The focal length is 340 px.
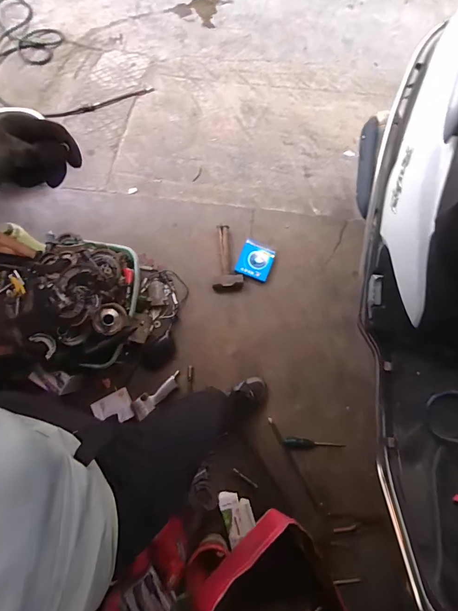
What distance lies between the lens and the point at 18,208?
58.59 inches

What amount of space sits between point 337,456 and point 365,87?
193.2cm

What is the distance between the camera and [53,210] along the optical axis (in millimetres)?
1492

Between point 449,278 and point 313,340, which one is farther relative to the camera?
point 313,340

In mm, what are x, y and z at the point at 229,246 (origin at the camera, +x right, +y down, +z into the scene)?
(2, -258, 1428)

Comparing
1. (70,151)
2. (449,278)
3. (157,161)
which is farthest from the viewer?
(157,161)

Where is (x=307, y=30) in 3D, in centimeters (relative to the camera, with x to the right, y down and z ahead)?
(50.4, -175.9, 197.9)

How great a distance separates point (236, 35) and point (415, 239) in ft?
6.242

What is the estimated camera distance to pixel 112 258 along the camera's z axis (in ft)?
3.983

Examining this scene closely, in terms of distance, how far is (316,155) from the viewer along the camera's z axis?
1.593 m

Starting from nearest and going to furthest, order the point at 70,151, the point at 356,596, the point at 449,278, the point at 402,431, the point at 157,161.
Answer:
the point at 70,151 < the point at 449,278 < the point at 402,431 < the point at 356,596 < the point at 157,161

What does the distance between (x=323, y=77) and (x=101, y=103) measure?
4.069 ft

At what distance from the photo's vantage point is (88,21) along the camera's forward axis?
190.9 cm

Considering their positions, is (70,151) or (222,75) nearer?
(70,151)

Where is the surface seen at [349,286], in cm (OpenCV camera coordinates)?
(50.4, -8.5, 140.1)

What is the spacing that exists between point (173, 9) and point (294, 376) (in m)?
2.280

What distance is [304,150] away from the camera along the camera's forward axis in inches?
62.79

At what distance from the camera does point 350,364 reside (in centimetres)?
135.0

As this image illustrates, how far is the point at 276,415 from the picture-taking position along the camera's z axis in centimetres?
137.6

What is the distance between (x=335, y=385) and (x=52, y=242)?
47.15 inches

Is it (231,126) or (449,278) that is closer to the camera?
(449,278)

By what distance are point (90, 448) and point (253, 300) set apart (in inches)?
37.23

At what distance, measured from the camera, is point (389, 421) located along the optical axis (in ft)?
3.543
